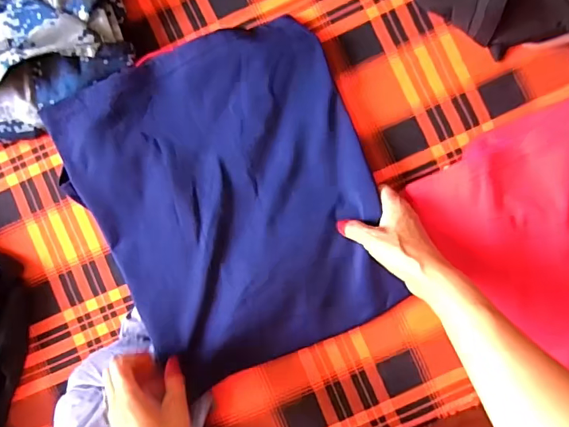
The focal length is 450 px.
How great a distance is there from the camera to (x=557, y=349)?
0.487 meters

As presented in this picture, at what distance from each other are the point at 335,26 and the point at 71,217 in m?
0.387

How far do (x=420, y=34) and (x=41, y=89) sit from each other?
0.440 metres

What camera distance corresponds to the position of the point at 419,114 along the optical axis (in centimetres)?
54.2

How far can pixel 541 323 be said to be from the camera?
1.598 ft

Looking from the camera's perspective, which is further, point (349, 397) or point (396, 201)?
point (349, 397)

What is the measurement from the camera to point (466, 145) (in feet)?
1.749

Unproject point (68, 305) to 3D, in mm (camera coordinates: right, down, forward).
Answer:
(-261, 111, 523)

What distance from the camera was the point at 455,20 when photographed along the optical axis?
0.517 m

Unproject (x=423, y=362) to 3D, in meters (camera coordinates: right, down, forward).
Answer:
(0.157, 0.170, 0.542)

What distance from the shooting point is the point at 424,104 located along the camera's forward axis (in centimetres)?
54.2

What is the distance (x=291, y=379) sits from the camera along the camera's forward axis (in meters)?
0.532

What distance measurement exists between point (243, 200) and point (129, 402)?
0.770 feet

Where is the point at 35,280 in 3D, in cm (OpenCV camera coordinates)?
(-30.3, 8.2, 52.4)

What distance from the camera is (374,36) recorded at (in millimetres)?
538

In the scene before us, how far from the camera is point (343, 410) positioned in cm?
53.2

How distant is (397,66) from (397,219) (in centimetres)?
19.5

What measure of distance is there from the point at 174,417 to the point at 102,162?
27.9cm

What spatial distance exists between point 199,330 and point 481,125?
0.393m
